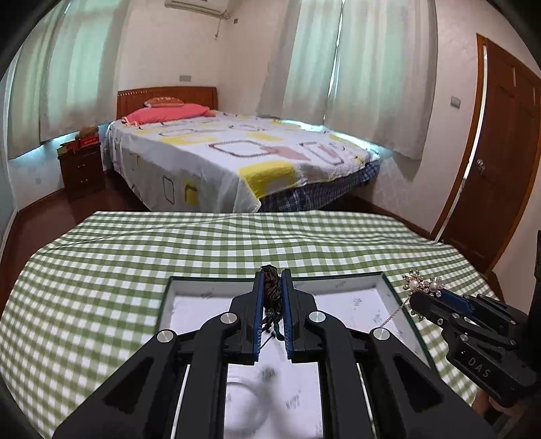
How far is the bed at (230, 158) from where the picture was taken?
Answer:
The depth is 59.9 cm.
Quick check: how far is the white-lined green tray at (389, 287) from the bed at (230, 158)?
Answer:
About 53.9 cm.
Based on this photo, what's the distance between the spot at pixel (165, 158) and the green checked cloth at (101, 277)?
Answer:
Approximately 59.8 cm.
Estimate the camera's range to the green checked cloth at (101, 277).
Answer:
Approximately 25.0 cm.
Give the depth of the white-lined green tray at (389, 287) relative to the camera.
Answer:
28.8 cm or so.
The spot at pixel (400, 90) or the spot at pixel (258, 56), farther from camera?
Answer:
It would be the spot at pixel (258, 56).
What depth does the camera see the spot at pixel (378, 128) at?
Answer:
134.2 cm from the camera.
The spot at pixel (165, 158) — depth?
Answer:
The spot at pixel (165, 158) sits about 71.2 cm away.
